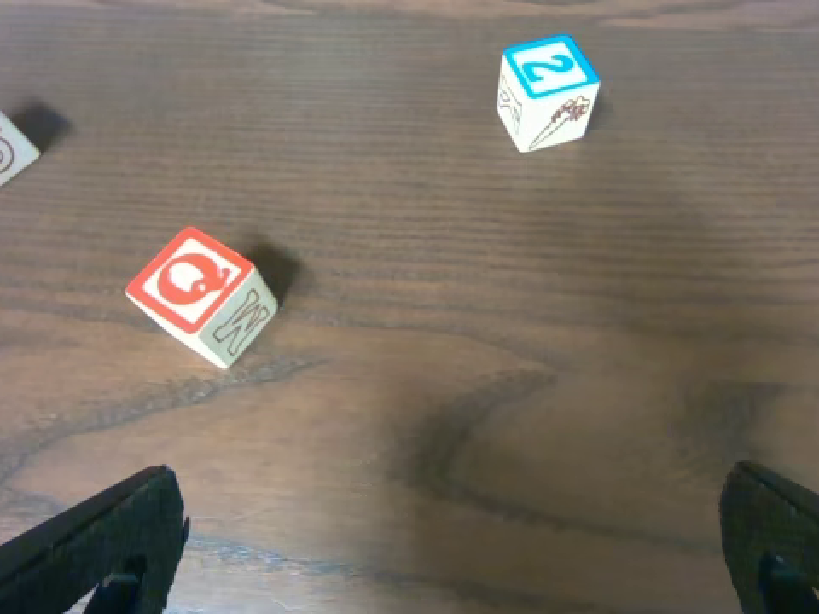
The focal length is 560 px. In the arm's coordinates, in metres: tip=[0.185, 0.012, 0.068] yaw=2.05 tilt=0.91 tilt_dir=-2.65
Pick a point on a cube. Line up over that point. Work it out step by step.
Cube: at (548, 82)
Spot straight below the gripper: (445, 545)
Gap right in the image ≈ 0.038 m
Gap up in the image ≈ 0.157 m
Image right, in the arm's axes = (cos(yaw), sin(yaw)) = (cos(2.05), sin(2.05)) = (-0.461, 0.887)
Image up, in the arm's axes = (-sin(yaw), cos(yaw)) = (-0.887, -0.461)
Move = gap right × image right + gap up × image up = 0.038 × (-0.461, 0.887) + 0.157 × (-0.887, -0.461) = (-0.157, -0.039) m
Target = tip + move = (0.185, 0.012) + (-0.157, -0.039) = (0.028, -0.027) m
Length of the move = √((-0.157)² + (-0.039)²) = 0.162 m
Lined up before the move (within 0.02 m)? 0.162 ≥ 0.02, so no
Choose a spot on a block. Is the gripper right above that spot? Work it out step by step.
Block: at (200, 290)
Spot straight below the gripper: (445, 545)
Gap right in the image ≈ -0.076 m
Gap up in the image ≈ 0.069 m
Image right, in the arm's axes = (cos(yaw), sin(yaw)) = (cos(2.05), sin(2.05)) = (-0.461, 0.887)
Image up, in the arm's axes = (-sin(yaw), cos(yaw)) = (-0.887, -0.461)
Move = gap right × image right + gap up × image up = -0.076 × (-0.461, 0.887) + 0.069 × (-0.887, -0.461) = (-0.026, -0.099) m
Target = tip + move = (0.185, 0.012) + (-0.026, -0.099) = (0.159, -0.087) m
Length of the move = √((-0.026)² + (-0.099)²) = 0.102 m
Lined up (within 0.02 m)? 0.102 ≥ 0.02, so no
